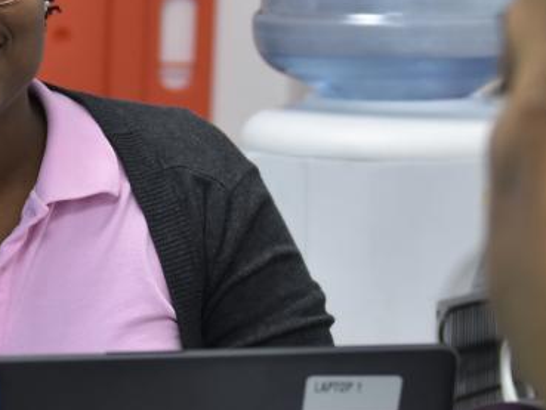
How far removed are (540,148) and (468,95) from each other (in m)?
2.28

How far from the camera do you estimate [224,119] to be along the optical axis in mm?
3559

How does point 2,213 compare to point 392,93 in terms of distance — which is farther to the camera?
point 392,93

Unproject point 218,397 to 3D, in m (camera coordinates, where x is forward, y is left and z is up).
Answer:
(1.18, 0.03, -0.12)

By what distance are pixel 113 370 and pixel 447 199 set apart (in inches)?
58.5

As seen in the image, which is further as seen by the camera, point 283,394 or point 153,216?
point 153,216

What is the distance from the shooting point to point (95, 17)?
3413 millimetres

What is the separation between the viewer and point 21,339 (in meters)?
1.71

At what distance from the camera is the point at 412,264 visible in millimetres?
2604

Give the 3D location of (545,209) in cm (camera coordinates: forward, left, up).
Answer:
(82, -12, 0)

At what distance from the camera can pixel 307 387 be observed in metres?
1.19

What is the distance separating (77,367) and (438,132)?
1.53 meters

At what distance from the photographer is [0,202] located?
5.87ft

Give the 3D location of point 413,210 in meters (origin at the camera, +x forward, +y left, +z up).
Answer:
(2.59, -0.19, -0.01)

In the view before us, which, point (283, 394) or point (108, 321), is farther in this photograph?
point (108, 321)

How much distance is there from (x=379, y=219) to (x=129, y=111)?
78 centimetres

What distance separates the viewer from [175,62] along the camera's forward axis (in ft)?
11.4

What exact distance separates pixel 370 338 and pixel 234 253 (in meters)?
0.88

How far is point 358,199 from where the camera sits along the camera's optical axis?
2605mm

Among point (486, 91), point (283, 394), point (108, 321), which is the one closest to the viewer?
point (283, 394)

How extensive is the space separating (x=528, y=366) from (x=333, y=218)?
5.77ft

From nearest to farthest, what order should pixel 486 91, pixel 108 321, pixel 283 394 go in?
pixel 283 394 → pixel 108 321 → pixel 486 91

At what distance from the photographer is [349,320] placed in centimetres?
264
